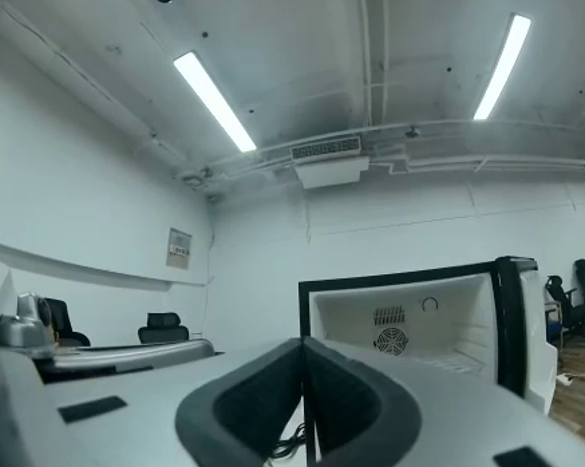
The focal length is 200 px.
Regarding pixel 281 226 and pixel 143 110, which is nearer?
pixel 143 110

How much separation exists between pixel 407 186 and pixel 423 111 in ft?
3.652

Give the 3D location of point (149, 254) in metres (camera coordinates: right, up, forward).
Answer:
(-1.718, -0.242, 2.148)

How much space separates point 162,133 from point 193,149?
0.548 m

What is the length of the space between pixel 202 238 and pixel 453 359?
10.954ft

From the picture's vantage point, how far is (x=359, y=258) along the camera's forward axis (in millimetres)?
2591

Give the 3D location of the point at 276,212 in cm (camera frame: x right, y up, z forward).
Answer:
(-25.2, 33.5, 313.4)

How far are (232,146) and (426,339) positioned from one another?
2.872m

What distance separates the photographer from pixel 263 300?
277.7 cm

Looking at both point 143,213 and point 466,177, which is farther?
point 466,177

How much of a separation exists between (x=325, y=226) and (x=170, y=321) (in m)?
2.217

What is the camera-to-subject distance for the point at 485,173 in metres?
2.294

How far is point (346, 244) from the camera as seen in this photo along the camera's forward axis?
2.698 meters

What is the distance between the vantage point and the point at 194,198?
3.074 meters

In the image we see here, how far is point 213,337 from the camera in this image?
2.786 metres

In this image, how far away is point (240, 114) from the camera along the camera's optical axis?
7.389 ft

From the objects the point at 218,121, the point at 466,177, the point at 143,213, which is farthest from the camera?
the point at 466,177

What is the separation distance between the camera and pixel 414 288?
32.2 cm

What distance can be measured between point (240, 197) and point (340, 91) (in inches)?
88.53

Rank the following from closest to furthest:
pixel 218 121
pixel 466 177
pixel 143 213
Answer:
pixel 218 121
pixel 143 213
pixel 466 177

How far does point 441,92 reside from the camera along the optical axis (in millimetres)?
1944

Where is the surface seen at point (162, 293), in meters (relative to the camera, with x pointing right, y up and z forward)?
(-1.665, -0.753, 2.287)

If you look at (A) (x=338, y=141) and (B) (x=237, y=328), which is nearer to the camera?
(A) (x=338, y=141)
